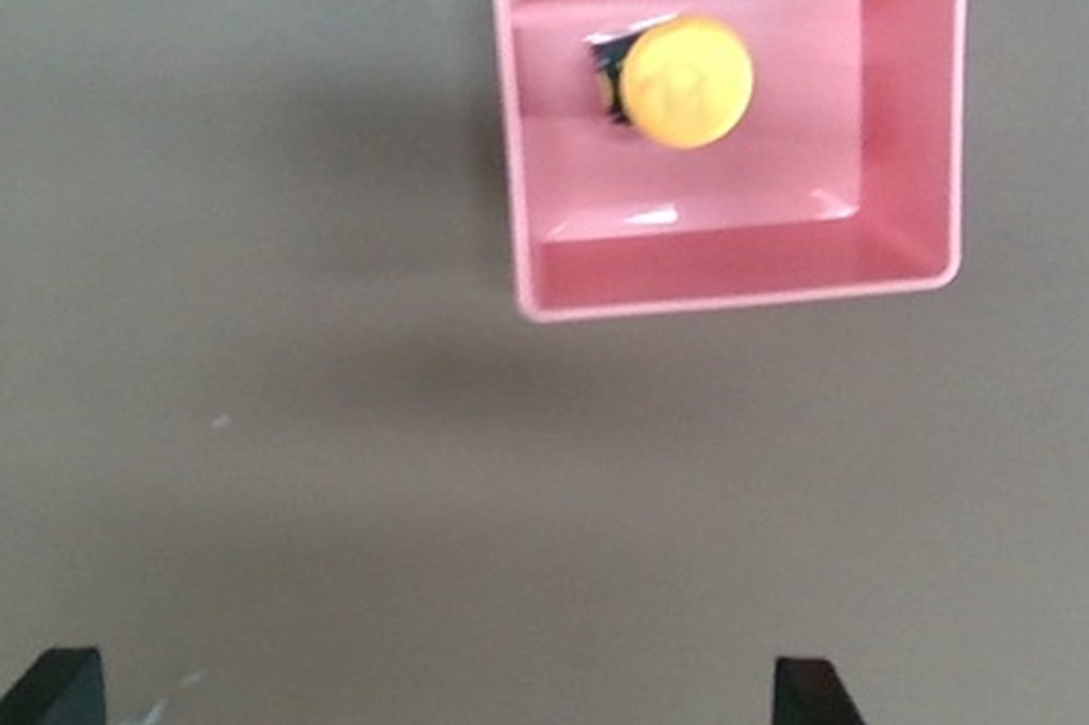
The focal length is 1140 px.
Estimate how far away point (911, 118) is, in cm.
38.9
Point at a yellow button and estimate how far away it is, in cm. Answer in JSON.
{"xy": [688, 63], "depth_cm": 33.8}
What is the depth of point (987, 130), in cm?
43.2
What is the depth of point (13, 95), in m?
0.405
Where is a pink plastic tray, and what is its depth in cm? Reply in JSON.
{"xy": [826, 195], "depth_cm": 43.3}
